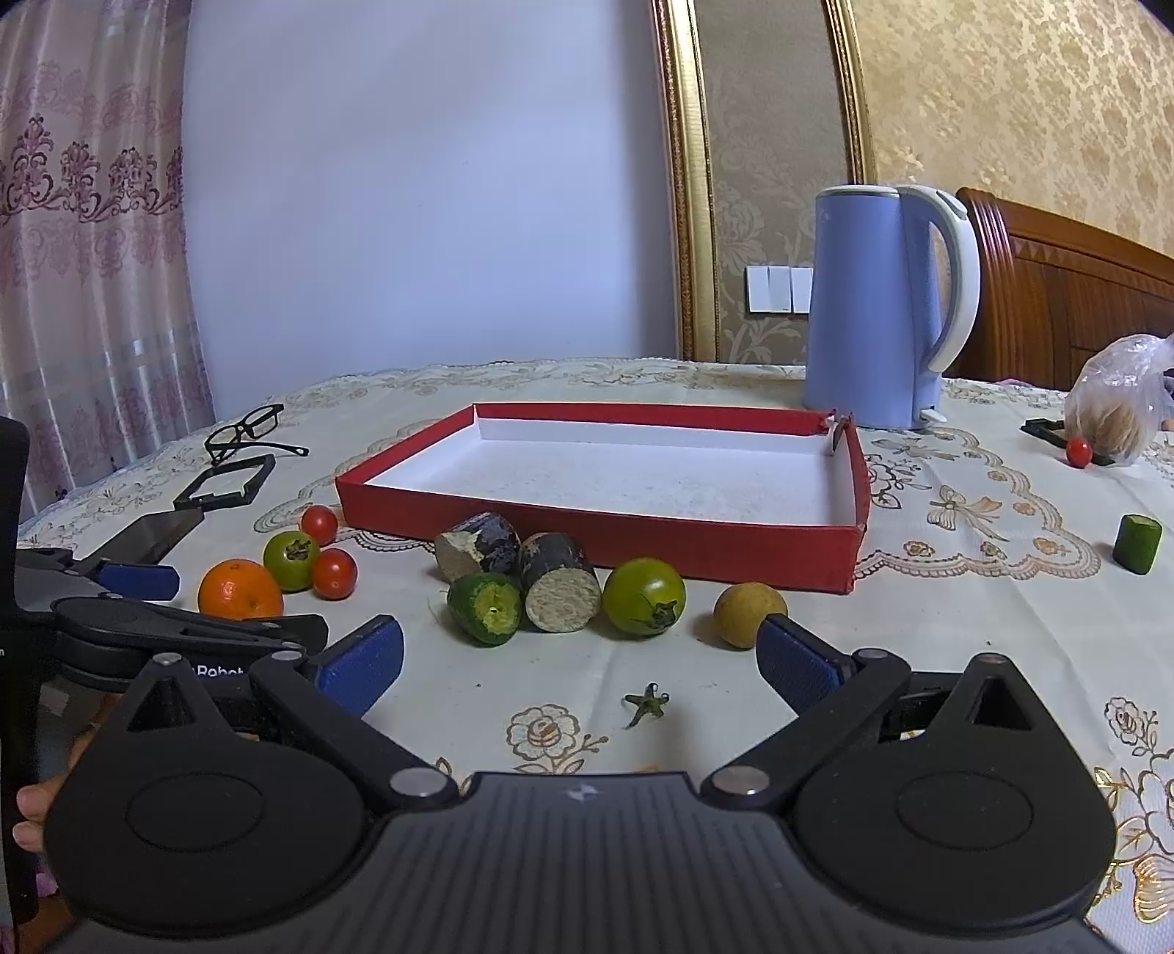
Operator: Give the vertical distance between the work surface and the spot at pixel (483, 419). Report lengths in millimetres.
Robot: 19 mm
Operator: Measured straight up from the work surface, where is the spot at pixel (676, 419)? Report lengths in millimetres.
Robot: 24 mm
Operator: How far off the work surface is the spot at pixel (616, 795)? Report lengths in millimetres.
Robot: 98 mm
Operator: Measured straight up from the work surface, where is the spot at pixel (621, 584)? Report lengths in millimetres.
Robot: 24 mm
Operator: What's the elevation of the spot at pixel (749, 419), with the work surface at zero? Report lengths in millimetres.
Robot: 27 mm
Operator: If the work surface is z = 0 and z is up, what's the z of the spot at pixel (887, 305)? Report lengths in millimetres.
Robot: 116 mm
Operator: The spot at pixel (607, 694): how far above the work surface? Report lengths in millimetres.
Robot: 0 mm
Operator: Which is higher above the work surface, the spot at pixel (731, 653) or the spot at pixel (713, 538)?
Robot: the spot at pixel (713, 538)
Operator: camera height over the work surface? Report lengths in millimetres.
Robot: 152 mm
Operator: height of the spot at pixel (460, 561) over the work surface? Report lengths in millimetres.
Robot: 17 mm
